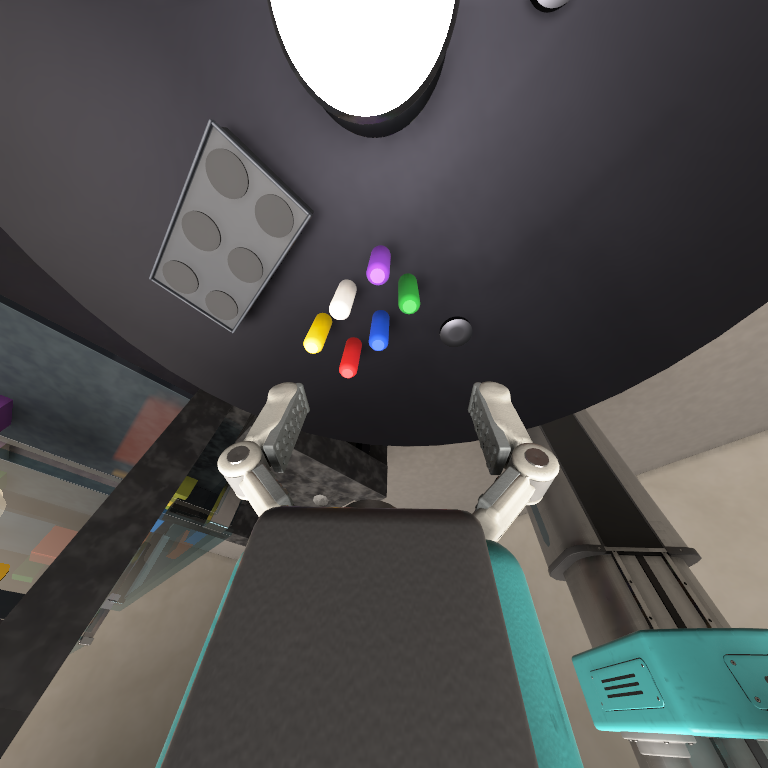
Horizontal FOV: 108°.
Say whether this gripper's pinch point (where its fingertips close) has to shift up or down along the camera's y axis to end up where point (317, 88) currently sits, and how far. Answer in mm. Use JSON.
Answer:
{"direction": "up", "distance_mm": 234}

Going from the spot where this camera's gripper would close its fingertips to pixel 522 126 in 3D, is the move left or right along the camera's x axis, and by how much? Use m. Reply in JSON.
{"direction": "right", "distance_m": 0.151}

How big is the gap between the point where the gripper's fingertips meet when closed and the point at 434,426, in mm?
517

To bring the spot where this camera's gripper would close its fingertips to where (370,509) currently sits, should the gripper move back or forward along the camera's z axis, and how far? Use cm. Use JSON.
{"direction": "back", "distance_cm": 8.1}

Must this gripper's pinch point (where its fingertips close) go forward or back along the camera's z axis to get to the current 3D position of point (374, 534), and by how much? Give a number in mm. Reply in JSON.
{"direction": "back", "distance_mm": 84}

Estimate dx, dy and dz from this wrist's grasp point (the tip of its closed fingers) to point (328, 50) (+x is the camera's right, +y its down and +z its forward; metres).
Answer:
(-0.042, -0.248, 0.083)

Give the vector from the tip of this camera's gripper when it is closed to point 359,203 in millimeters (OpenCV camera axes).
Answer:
(-33, -236, 236)

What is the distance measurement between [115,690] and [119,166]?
389.7 cm

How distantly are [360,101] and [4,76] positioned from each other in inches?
15.99

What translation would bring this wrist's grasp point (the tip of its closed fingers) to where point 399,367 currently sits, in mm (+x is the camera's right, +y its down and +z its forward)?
(27, -35, 398)

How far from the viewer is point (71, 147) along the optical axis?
331 millimetres

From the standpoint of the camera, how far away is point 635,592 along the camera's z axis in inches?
22.68

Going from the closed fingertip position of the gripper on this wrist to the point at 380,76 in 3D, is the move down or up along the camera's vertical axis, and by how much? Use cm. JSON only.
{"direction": "up", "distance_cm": 23.7}

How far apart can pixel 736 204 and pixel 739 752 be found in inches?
31.44

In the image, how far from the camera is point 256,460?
0.087 meters

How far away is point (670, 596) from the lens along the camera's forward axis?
1.890ft

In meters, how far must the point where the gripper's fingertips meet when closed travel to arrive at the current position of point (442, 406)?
0.475

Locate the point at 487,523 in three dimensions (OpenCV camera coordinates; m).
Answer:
(0.027, 0.036, 0.073)

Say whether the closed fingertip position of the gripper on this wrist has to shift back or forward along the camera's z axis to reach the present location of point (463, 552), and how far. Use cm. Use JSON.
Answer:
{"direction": "back", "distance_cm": 8.6}

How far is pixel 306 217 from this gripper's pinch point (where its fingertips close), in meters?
0.321
